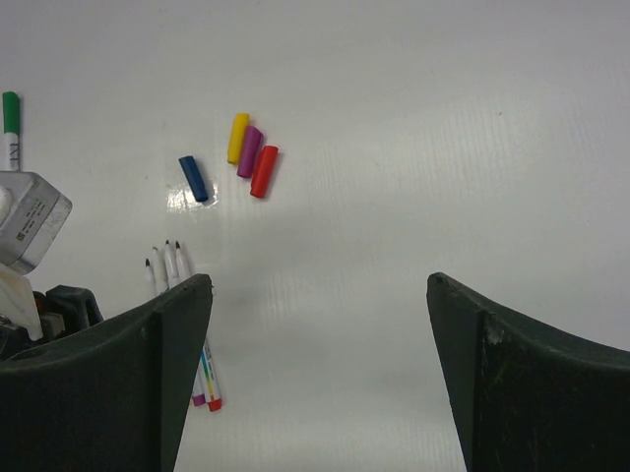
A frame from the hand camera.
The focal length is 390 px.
Q1. lateral delta fingertips to the blue cap at (x=189, y=166)
A1. left by 107 millimeters

Q2. What is the forward (approach-axis) distance from the jaw tips to the purple cap at (x=252, y=142)?
A2. 174 millimeters

Q3. Would the yellow cap at (x=241, y=120) remain out ahead of the end effector after it moves 400 millimeters forward?
A3. no

Q4. How much space is there between your fingertips and the green pen at (x=10, y=113)?
A4. 392 millimeters

